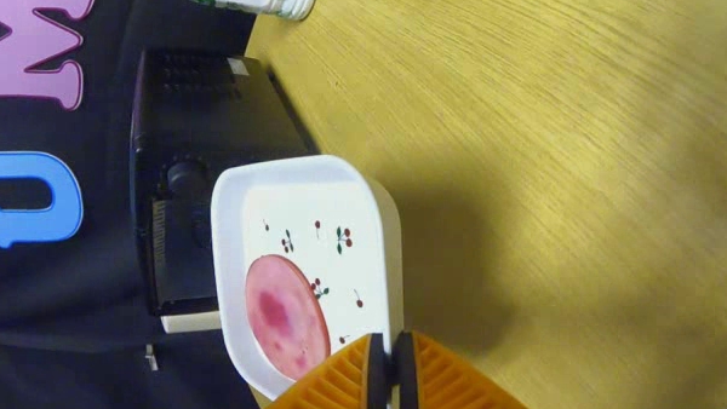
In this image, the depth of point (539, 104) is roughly 8.5 inches.
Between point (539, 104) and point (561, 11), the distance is 2.8 inches.
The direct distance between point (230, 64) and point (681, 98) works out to 19.9 inches.
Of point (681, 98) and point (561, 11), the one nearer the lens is point (681, 98).
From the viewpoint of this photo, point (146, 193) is 13.5 inches away.
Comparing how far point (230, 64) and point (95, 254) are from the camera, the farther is point (95, 254).
